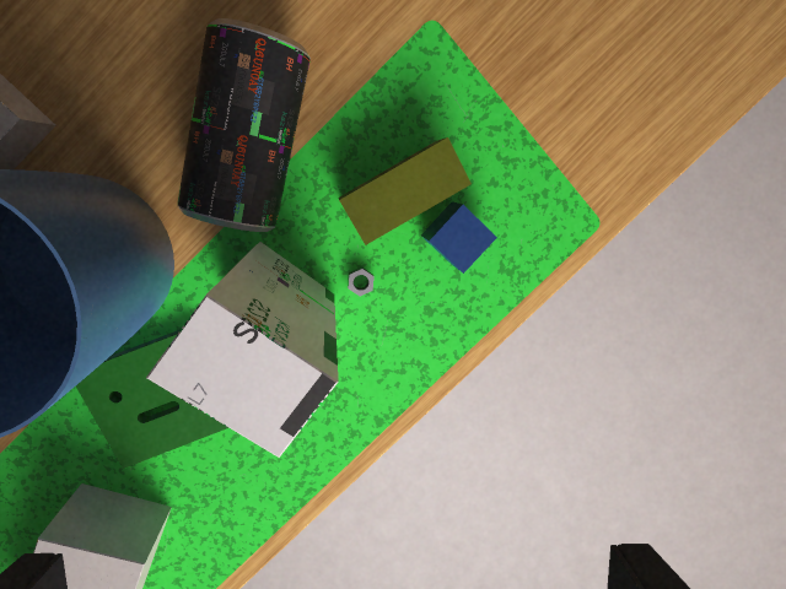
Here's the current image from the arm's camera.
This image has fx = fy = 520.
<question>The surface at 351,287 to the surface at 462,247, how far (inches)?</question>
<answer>Roughly 4 inches.</answer>
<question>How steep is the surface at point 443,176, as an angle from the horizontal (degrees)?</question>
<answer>Roughly 0 deg.</answer>
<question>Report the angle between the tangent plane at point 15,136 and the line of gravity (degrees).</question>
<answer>Roughly 0 deg.</answer>
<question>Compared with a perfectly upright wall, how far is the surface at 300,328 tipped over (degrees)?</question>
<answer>Roughly 0 deg.</answer>
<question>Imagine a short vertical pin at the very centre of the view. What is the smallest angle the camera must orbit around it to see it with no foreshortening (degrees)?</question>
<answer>Roughly 75 deg.</answer>
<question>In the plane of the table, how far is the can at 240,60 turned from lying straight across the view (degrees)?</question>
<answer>Roughly 76 deg.</answer>
